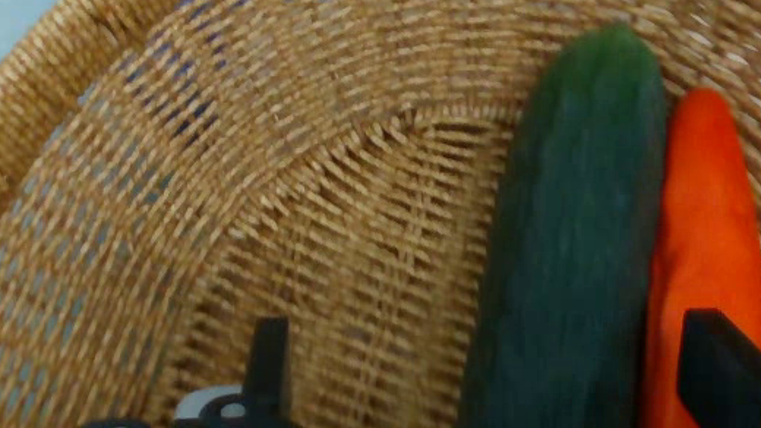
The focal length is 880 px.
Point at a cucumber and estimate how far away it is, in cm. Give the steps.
Position in the image: (553, 353)
Opposite edges: (489, 244), (649, 262)
Span in the image = sqrt((649 - 489)^2 + (262 - 244)^2) = 161 px
Physical span ≈ 4.0 cm
Depth = focal length * physical span / span in the image = 880 * 4.0 / 161 = 21.9 cm
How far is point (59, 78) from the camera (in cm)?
23.9
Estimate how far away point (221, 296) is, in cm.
27.7
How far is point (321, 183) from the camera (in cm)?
28.0
